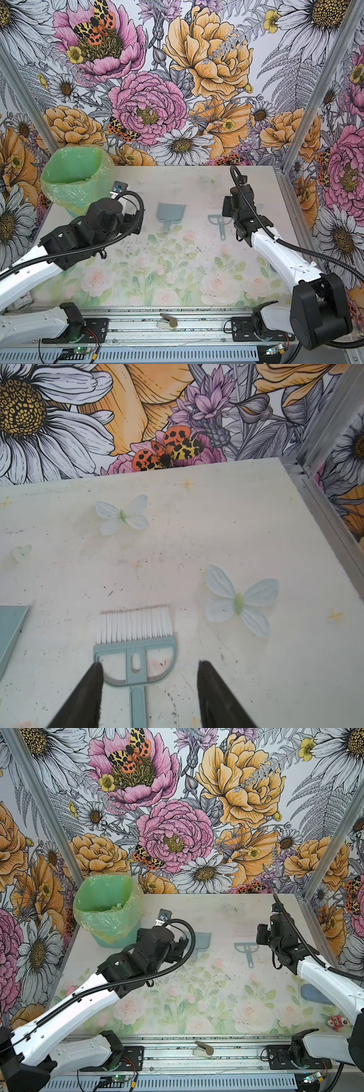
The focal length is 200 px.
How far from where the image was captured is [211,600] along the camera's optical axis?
302 mm

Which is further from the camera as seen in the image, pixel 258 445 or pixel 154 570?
pixel 258 445

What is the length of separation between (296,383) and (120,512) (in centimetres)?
36.7

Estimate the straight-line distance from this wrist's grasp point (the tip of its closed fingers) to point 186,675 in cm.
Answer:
18.6

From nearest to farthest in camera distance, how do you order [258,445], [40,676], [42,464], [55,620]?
[40,676]
[55,620]
[42,464]
[258,445]

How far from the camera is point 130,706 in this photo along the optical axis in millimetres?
225

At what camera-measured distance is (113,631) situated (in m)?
0.266

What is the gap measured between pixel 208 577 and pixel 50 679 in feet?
0.826

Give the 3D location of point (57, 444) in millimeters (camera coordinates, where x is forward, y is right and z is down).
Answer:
(376, -246, -186)

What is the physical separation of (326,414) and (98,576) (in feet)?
1.645

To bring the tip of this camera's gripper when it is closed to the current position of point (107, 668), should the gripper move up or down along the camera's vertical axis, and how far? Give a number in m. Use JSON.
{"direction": "down", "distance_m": 0.092}

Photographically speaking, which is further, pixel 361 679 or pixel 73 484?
pixel 73 484

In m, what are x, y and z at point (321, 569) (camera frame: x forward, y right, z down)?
(0.343, 0.204, 0.035)

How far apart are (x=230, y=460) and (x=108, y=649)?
1.454 feet

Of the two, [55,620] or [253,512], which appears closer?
[55,620]

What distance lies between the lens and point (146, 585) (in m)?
0.306

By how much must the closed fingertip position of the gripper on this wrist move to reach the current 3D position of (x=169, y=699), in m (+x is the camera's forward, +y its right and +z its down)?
(0.143, 0.000, 0.115)

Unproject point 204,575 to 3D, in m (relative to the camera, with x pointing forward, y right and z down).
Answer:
(0.323, 0.032, 0.043)

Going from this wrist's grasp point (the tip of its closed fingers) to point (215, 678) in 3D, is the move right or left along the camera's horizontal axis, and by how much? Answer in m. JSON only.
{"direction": "right", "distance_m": 0.029}

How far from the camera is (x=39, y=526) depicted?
348 mm

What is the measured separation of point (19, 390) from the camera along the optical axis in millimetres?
300

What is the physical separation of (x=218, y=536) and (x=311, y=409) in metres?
0.298

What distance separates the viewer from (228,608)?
0.299m

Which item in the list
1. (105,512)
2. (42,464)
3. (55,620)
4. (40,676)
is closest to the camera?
(40,676)

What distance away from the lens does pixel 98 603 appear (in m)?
0.285

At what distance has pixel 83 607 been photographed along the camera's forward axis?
0.279m

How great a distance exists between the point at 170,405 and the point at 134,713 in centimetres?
44.1
